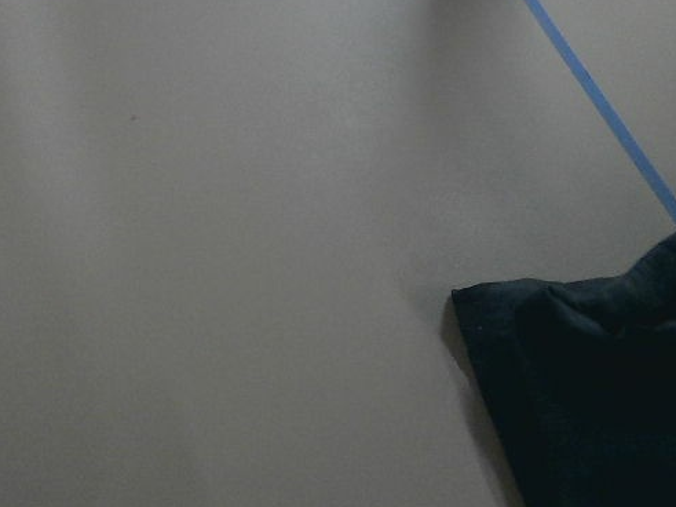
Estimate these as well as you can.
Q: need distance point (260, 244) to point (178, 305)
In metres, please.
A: 0.052 meters
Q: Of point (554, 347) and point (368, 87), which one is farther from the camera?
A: point (368, 87)
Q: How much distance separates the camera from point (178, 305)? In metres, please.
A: 0.315 meters
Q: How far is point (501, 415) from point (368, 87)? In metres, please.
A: 0.205 meters
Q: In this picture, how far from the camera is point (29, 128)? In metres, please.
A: 0.351 meters
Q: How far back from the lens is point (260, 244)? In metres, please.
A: 0.335 meters
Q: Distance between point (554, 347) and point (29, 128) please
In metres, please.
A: 0.303 meters
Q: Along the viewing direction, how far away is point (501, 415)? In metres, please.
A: 0.306 meters
